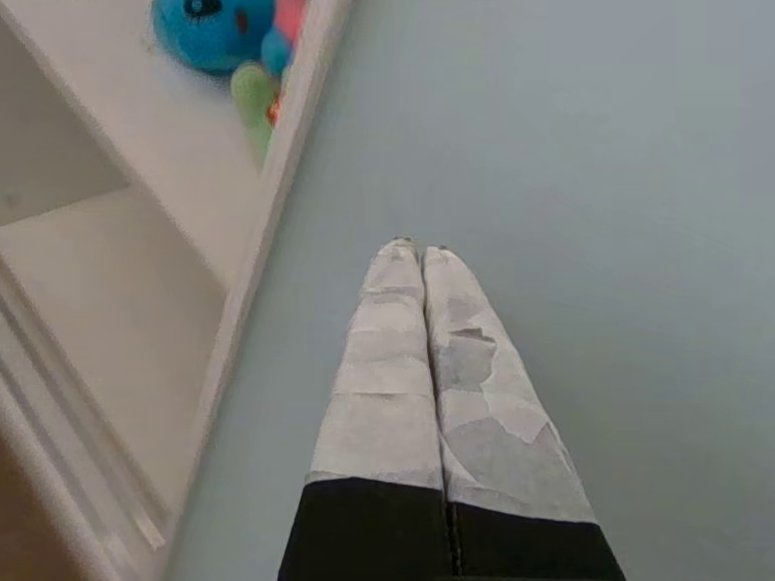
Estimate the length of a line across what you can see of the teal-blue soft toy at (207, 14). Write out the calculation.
Physical size ≈ 10.7 cm
Edge pixels: (151, 6), (272, 24)
Size in the image = √((272 - 151)² + (24 - 6)²) = 122 px
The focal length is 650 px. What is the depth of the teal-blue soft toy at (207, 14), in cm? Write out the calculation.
Depth = focal length × physical size / size in the image = 650 × 10.7 / 122 = 57.0 cm
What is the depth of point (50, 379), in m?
0.891
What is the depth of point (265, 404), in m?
0.317
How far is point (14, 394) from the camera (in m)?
0.866
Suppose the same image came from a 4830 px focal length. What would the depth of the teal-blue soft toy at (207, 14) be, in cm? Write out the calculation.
Depth = focal length × physical size / size in the image = 4830 × 10.7 / 122 = 423.6 cm
